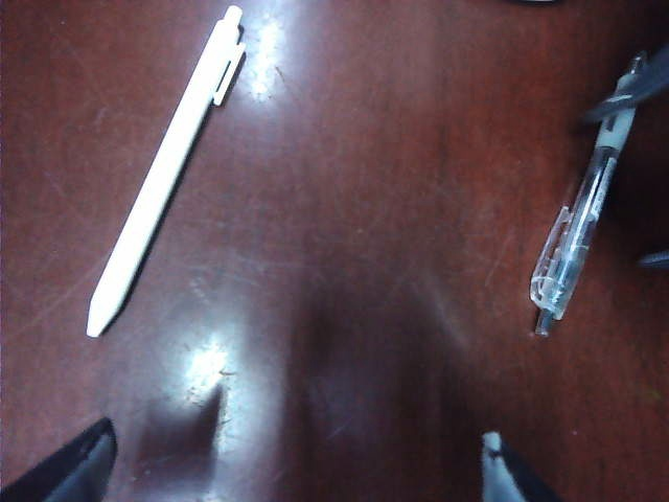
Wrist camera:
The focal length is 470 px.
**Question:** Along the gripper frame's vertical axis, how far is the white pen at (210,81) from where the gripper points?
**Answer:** Up 4.6 cm

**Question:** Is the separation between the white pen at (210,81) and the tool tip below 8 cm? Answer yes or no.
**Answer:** No

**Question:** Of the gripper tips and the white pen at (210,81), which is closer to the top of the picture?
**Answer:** The white pen at (210,81)

